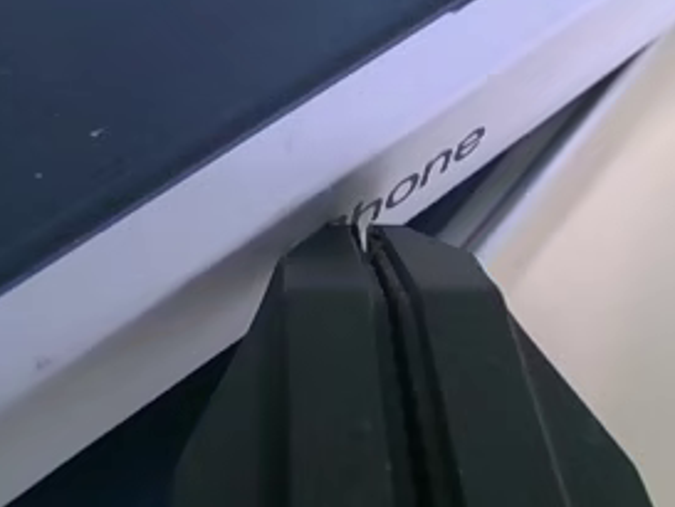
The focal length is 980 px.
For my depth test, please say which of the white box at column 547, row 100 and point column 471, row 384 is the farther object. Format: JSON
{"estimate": "white box at column 547, row 100"}
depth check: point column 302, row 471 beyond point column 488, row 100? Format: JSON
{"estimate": false}
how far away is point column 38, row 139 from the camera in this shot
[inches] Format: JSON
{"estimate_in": 3.4}
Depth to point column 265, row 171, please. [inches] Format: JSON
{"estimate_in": 3.5}
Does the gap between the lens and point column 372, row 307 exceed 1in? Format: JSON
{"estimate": true}
